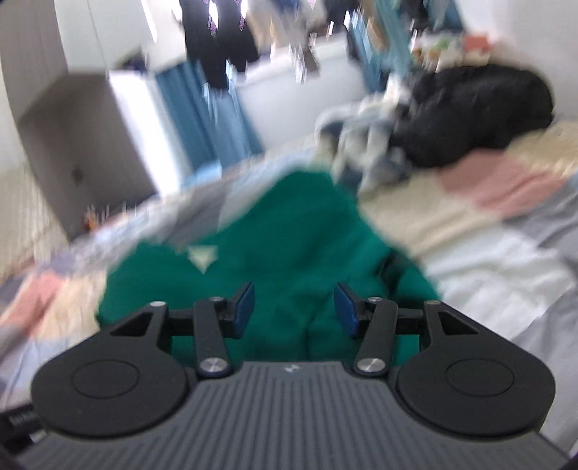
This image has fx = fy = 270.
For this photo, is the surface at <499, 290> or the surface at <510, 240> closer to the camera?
surface at <499, 290>

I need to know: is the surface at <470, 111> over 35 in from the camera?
no

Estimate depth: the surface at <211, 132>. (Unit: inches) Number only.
55.8

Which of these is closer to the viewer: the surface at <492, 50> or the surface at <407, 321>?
surface at <407, 321>

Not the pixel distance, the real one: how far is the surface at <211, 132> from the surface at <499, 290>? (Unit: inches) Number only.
59.4

